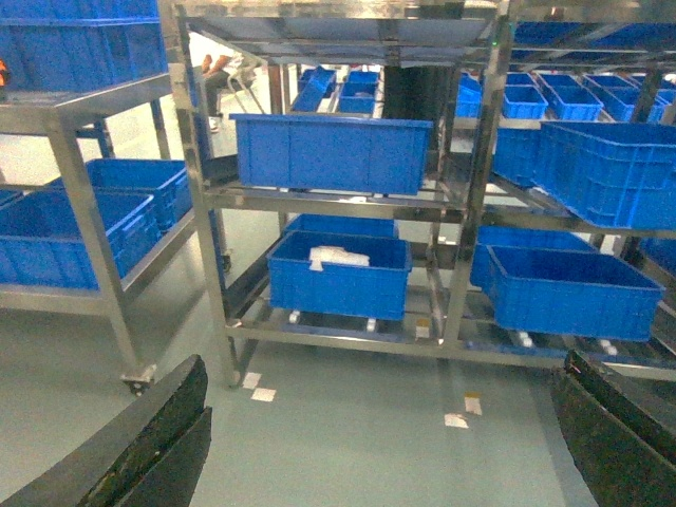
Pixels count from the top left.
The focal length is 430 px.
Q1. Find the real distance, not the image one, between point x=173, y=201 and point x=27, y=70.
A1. approximately 0.54 metres

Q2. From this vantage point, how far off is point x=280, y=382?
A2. approximately 1.43 metres

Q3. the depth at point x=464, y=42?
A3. approximately 1.01 metres

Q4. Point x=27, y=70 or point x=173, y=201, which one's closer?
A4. point x=27, y=70

